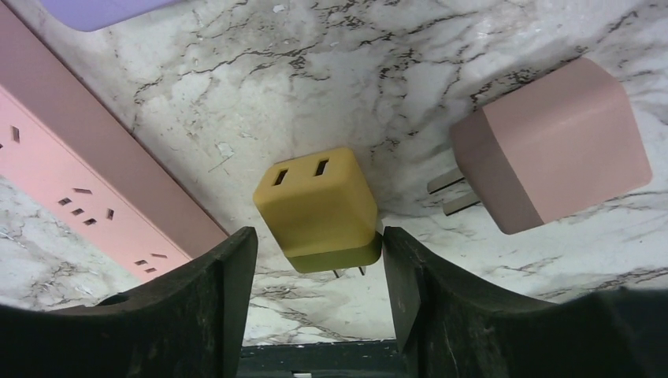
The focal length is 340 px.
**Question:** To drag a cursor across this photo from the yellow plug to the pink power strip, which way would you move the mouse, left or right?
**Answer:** left

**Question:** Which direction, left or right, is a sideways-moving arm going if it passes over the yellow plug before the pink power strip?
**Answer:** left

